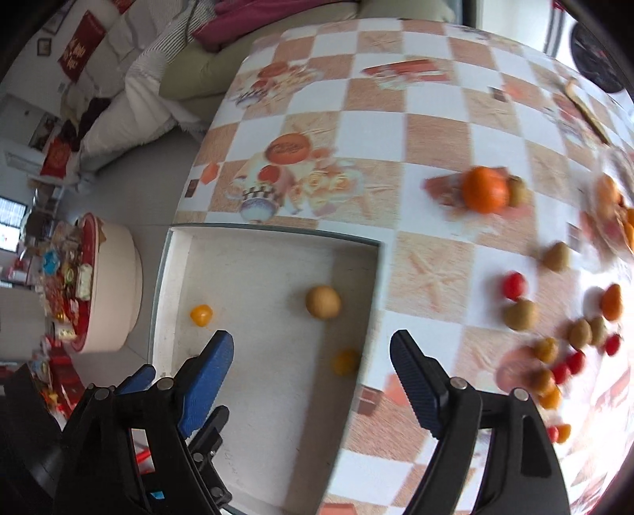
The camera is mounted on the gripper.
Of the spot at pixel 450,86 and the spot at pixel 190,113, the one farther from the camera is the spot at pixel 190,113.
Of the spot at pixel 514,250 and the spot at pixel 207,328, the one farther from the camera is the spot at pixel 207,328.
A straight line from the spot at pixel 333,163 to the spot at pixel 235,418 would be 10.2 inches long.
